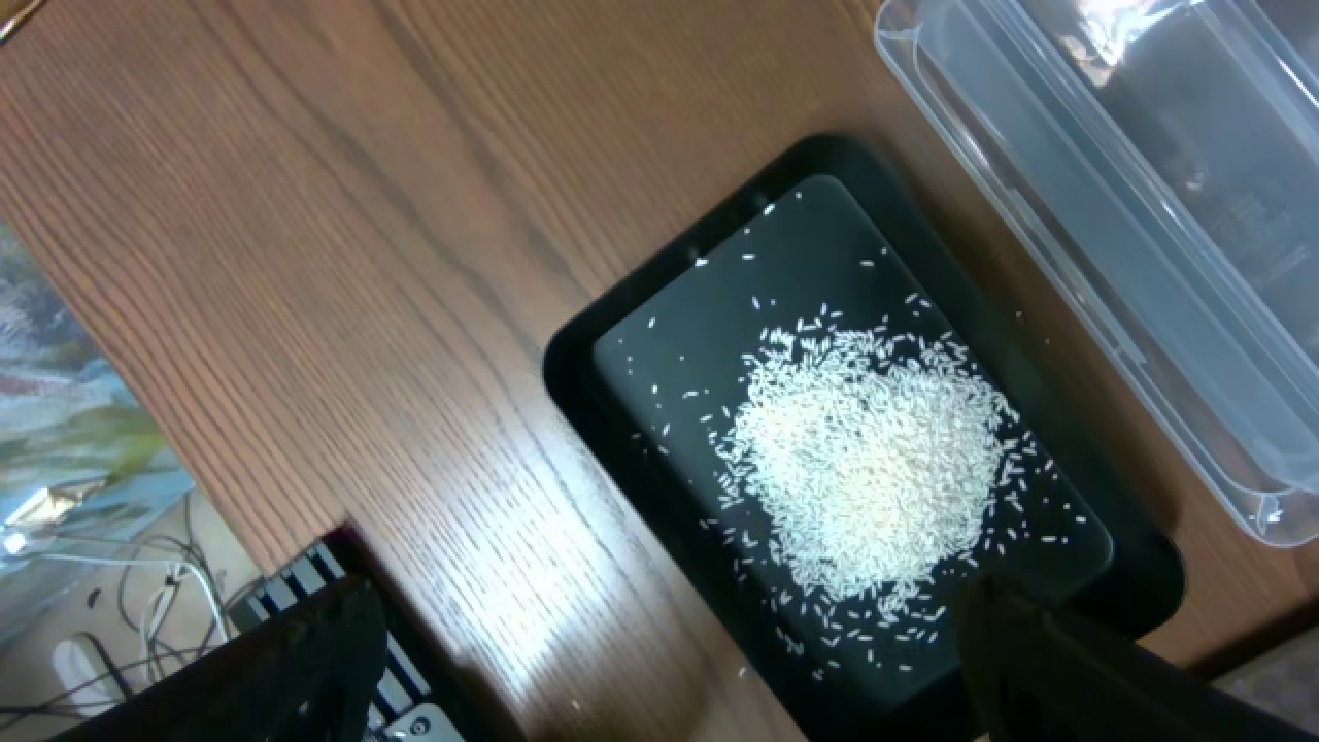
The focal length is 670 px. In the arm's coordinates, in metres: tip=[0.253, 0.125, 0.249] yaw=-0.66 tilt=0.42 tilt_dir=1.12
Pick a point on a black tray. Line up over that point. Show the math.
Black tray: pixel (821, 219)
Going straight down, the gripper lands at: (709, 416)
Error right in the image: about 0.056 m
Error up in the image: about 0.102 m
Image right, in the arm's axes = (cos(yaw), sin(yaw)) = (cos(-0.66), sin(-0.66)) = (0.790, -0.613)
Image up, in the arm's axes = (-sin(yaw), cos(yaw)) = (0.613, 0.790)
Move = error right * image right + error up * image up = 0.056 * (0.790, -0.613) + 0.102 * (0.613, 0.790) = (0.107, 0.046) m
New position = tip + move = (0.253, 0.125) + (0.107, 0.046) = (0.360, 0.171) m
Distance to move = sqrt(0.107^2 + 0.046^2) = 0.116 m
Lined up to begin with (within 0.02 m)? 0.116 >= 0.02, so no
